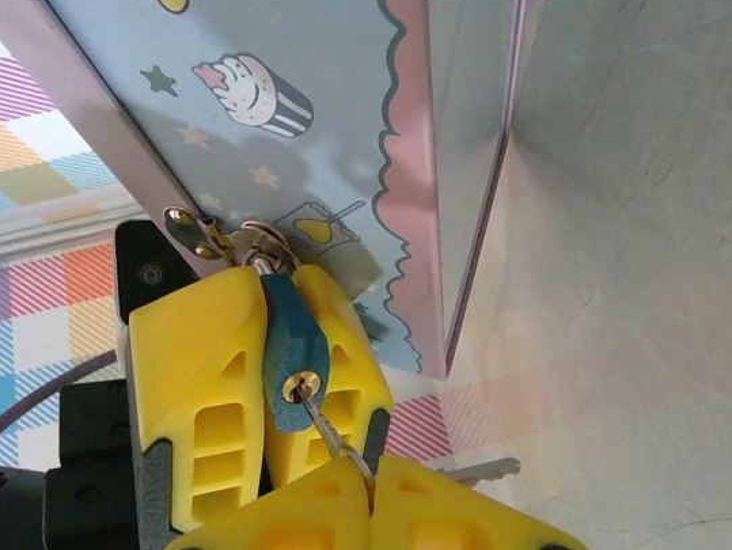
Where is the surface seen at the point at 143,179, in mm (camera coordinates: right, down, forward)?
(-47, -20, 113)

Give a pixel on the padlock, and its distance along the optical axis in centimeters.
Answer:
[289,352], 9.9 centimeters

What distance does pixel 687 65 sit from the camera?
12.7 cm

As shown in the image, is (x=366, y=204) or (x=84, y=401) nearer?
(x=366, y=204)

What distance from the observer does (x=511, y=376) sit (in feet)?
1.09

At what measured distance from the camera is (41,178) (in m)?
0.73

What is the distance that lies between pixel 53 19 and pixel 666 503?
217 millimetres

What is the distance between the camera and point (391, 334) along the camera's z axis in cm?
14.7

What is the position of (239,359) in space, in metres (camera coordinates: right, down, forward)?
(-0.025, 0.016, 0.103)

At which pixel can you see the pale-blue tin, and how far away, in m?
[327, 121], 0.088 m

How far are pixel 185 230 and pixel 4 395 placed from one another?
844 millimetres

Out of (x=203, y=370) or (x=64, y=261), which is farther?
(x=64, y=261)

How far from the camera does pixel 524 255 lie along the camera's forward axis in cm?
26.4

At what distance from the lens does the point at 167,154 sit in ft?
0.35

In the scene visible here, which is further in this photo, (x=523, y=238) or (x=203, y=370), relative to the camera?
(x=523, y=238)

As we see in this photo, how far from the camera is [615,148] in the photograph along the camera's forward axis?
0.16 meters

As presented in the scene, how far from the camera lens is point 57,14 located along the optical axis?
0.276ft

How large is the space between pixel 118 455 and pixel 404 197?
0.381 feet

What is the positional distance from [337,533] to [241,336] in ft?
0.15

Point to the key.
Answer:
(330, 431)
